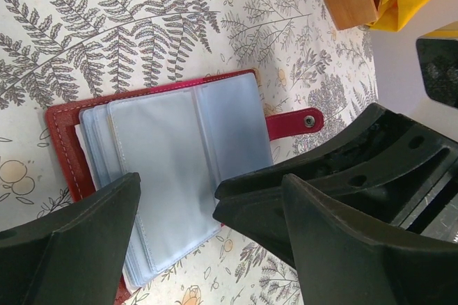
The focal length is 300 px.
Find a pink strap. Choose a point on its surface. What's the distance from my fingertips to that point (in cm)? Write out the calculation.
Where the fingertips would meet: pixel (210, 178), depth ≈ 14.9 cm
Pink strap: pixel (303, 122), depth ≈ 22.8 cm
Ahead = object depth - fingertip depth = 22.8 - 14.9 = 7.9 cm
Right of the fingertips ≈ 6.9 cm
Down from the fingertips ≈ -3.3 cm
Straight-line distance = sqrt(ahead^2 + right^2 + down^2) = sqrt(7.9^2 + 6.9^2 + (-3.3)^2) = 11.0 cm
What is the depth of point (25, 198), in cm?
12.9
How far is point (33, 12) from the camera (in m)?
0.13
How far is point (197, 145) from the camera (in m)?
0.19
